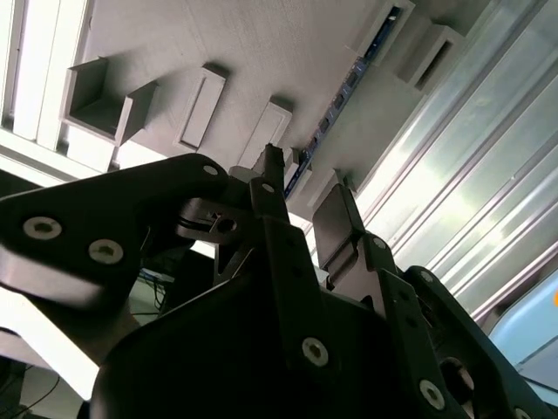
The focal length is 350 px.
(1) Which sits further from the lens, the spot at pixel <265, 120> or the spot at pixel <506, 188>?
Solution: The spot at pixel <506, 188>.
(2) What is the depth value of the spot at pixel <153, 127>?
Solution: 24.3 cm.
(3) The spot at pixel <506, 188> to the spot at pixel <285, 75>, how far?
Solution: 19.3 cm.
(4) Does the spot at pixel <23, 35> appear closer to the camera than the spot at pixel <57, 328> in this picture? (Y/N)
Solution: N.
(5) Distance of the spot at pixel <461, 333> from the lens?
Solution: 10.3 cm.
